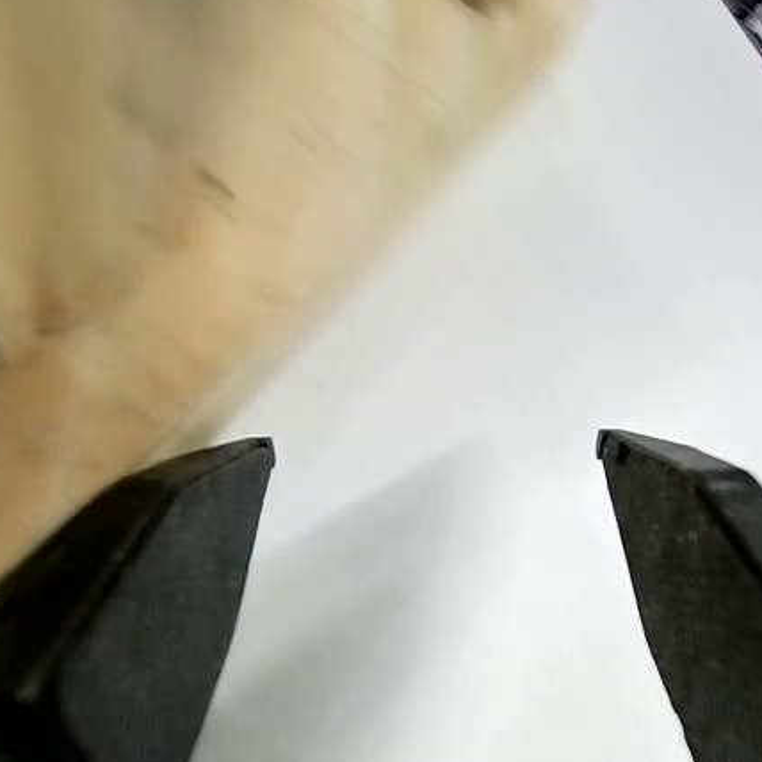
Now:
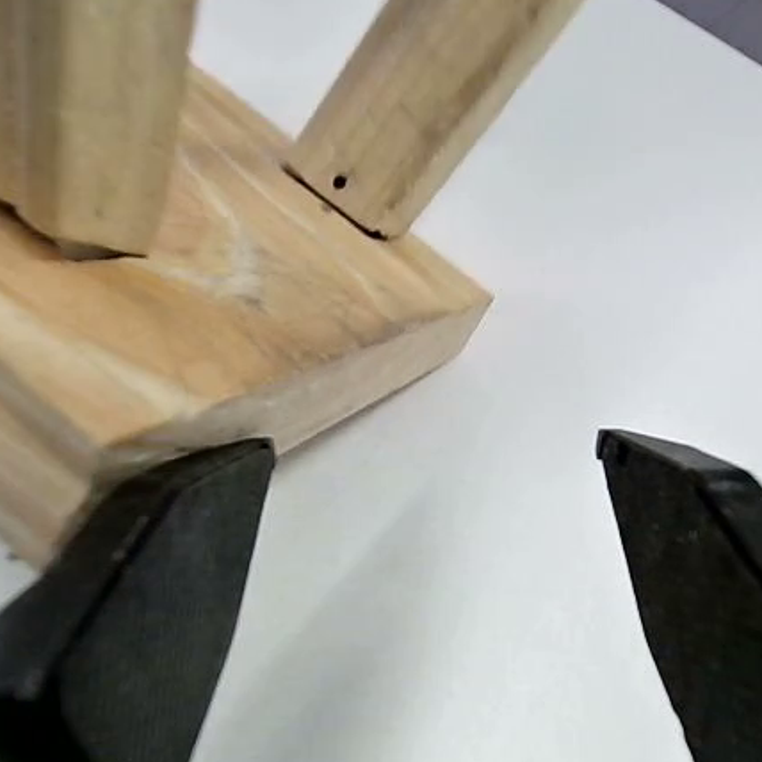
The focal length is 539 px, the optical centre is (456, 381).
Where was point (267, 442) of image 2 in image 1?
on the gripper
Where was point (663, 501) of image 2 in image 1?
on the gripper
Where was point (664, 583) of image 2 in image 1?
on the gripper
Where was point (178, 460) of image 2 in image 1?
on the gripper
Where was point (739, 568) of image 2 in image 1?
on the gripper
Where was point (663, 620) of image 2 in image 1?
on the gripper
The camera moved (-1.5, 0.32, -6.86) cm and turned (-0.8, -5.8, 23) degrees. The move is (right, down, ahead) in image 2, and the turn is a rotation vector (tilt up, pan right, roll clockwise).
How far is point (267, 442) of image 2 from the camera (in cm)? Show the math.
Same point in image 1: it moves with the camera, so can't triangulate
Estimated depth ≈ 9.4 cm
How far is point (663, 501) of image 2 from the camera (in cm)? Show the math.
Same point in image 1: it moves with the camera, so can't triangulate
Estimated depth ≈ 7.7 cm
